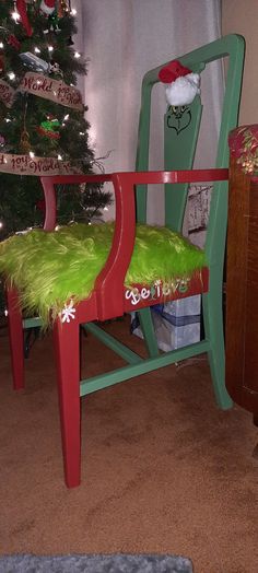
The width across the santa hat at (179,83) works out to 10cm.
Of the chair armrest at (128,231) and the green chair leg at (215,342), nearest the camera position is the chair armrest.
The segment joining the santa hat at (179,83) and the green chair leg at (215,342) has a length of 72cm.
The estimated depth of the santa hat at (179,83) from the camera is 150cm.
